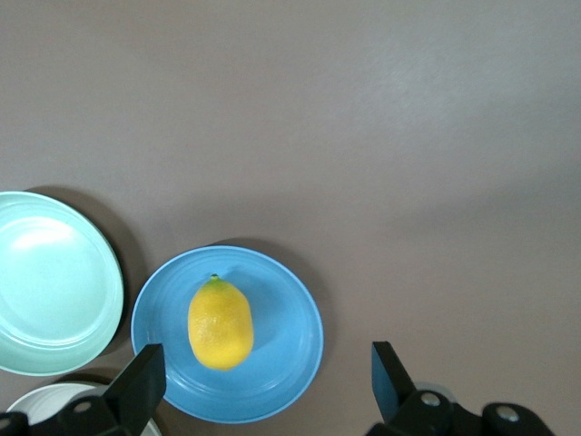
How far left/right, up/down and in/out from the fingertips is the blue plate at x=249, y=392?
1: 3.4 centimeters to the right; 14.9 centimeters down; 19.4 centimeters forward
2: 3.4 centimeters to the right; 14.9 centimeters up; 19.4 centimeters forward
3: 3.4 centimeters to the left; 14.9 centimeters down; 19.4 centimeters forward
4: 3.4 centimeters to the left; 14.9 centimeters up; 19.4 centimeters forward
3: 3.4 centimeters to the left; 14.9 centimeters down; 19.4 centimeters forward
Project the fingertip-to-lemon at x=221, y=333 vector onto the approach axis: how long is it?
1: 14.0 centimeters
2: 65.4 centimeters
3: 30.2 centimeters
4: 6.5 centimeters
1: 14.0 centimeters
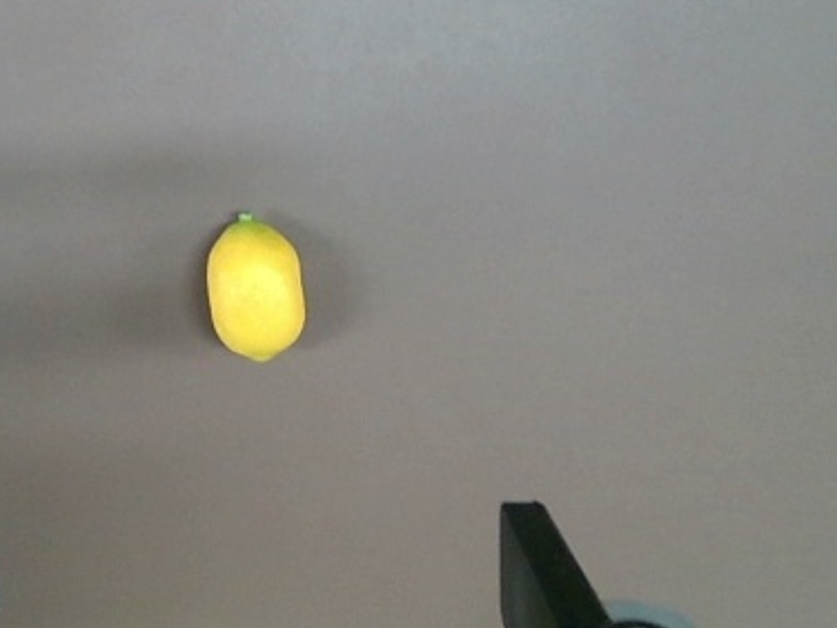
Project the fingertip-to-lemon at x=252, y=263 vector onto the approach axis: how long is it?
1: 58.3 centimeters
2: 34.6 centimeters
2: 34.6 centimeters
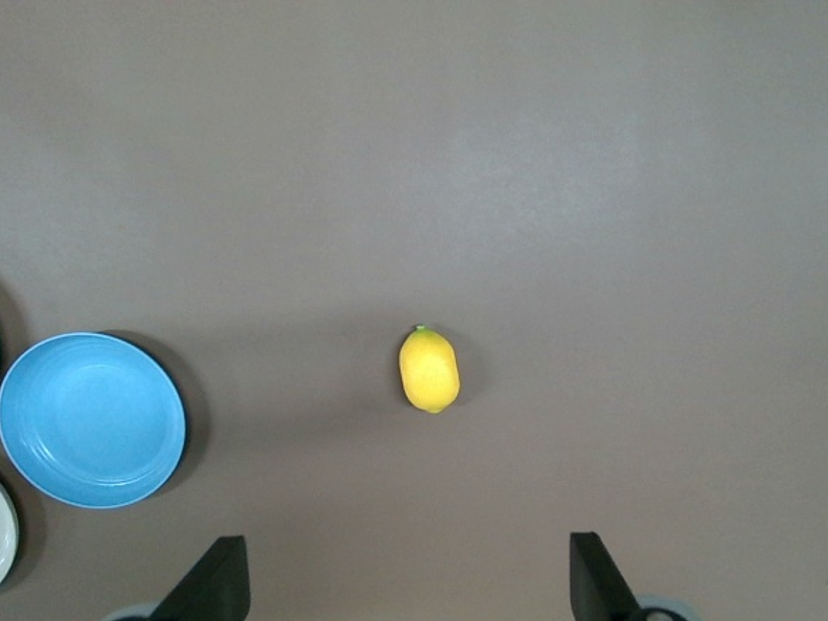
Project the fingertip-to-lemon at x=429, y=368 vector onto the approach axis: how long is it?
1: 10.6 centimeters
2: 37.7 centimeters
3: 5.6 centimeters
4: 20.0 centimeters
2: 37.7 centimeters
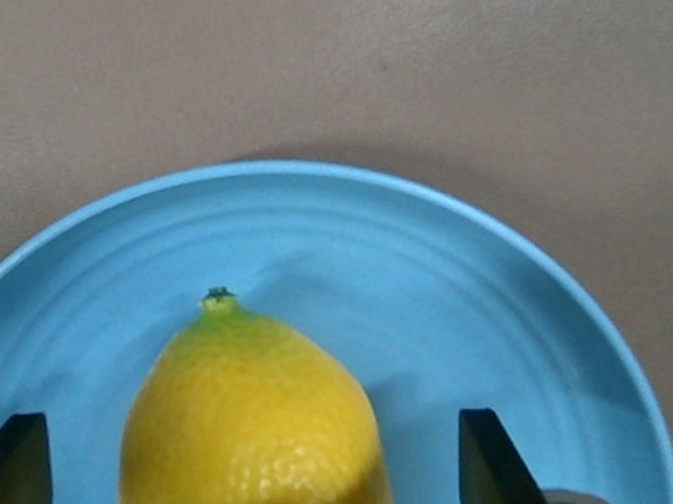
Project the fingertip-to-blue plate at x=444, y=309 vector onto the approach axis: how long is it?
1.2 centimeters
